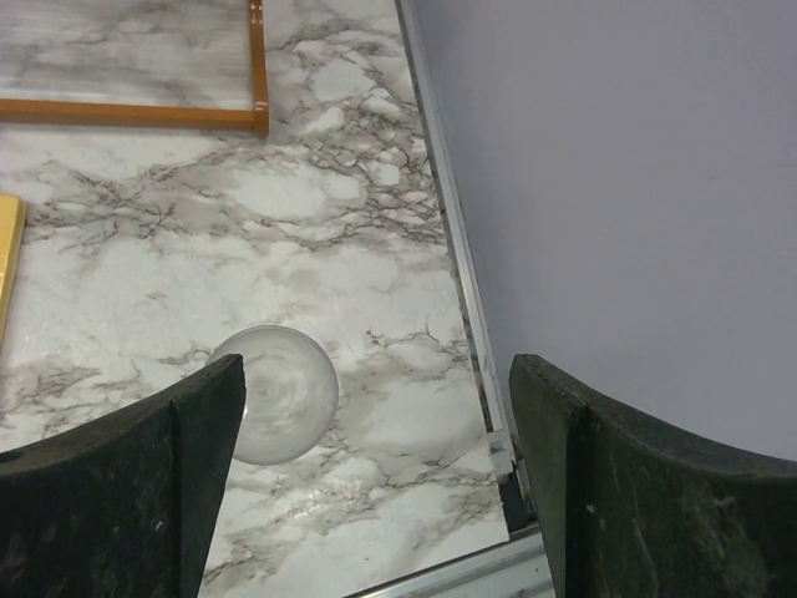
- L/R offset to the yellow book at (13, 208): left 27 centimeters
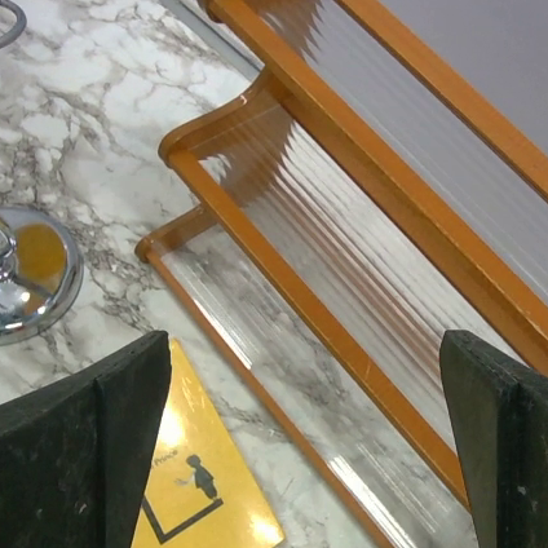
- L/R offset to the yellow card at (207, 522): left 10 centimeters
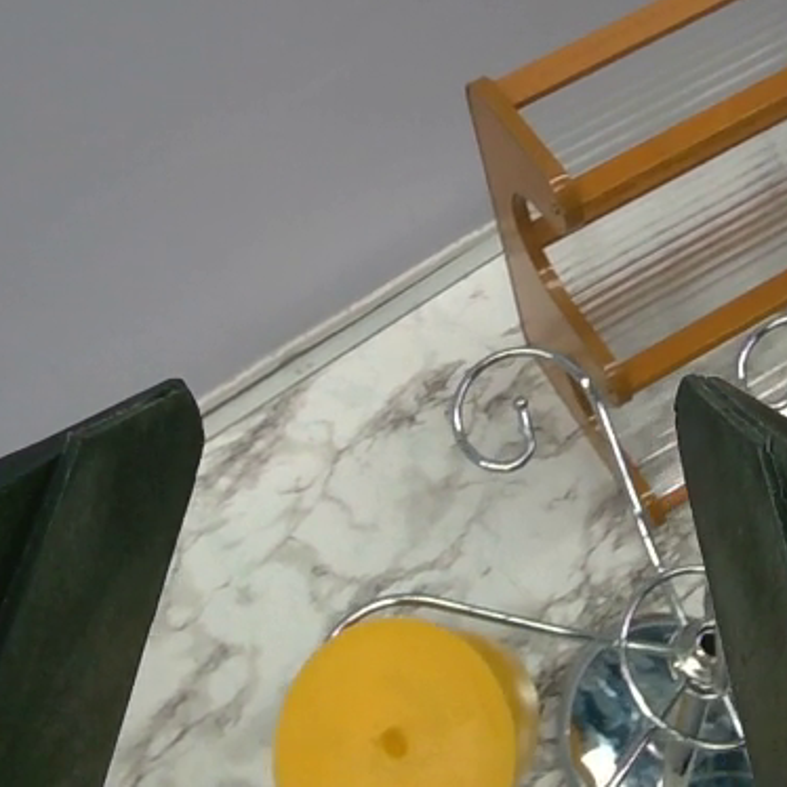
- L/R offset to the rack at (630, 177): right 9 centimeters
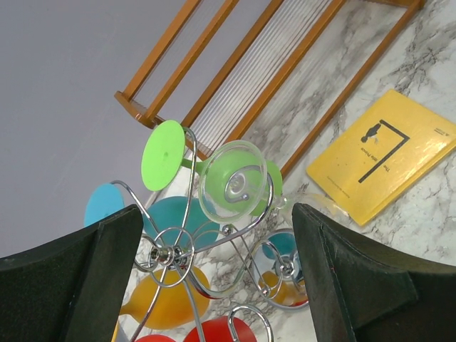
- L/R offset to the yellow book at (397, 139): right 30 centimeters
